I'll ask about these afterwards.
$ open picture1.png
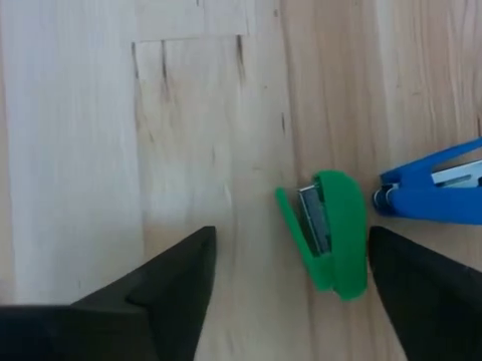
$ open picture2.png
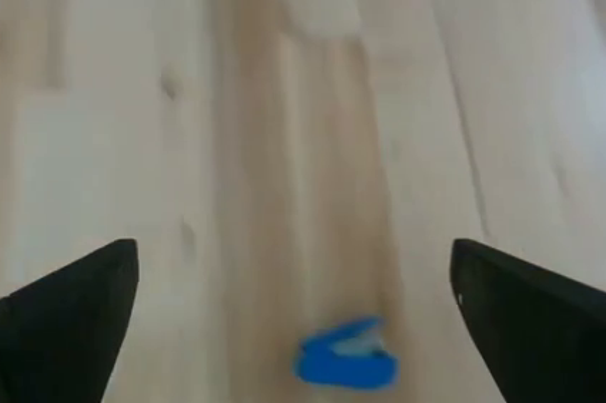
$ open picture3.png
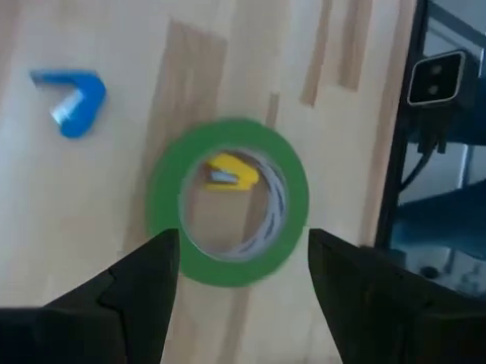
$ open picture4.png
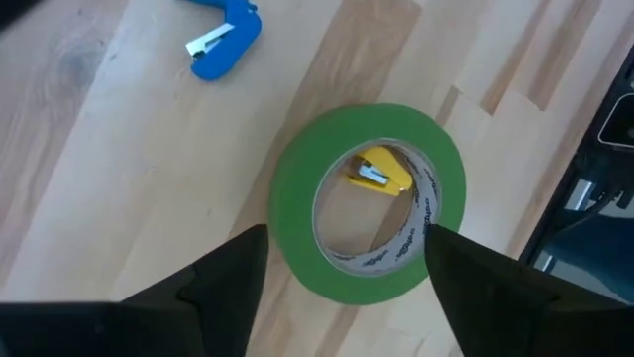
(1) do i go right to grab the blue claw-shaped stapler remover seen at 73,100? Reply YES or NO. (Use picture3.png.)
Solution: NO
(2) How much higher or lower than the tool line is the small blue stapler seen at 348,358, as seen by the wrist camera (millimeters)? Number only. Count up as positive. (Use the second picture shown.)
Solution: -74
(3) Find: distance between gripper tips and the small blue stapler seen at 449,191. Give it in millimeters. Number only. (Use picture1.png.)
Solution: 50
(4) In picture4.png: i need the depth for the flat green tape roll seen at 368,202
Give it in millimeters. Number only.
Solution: 207
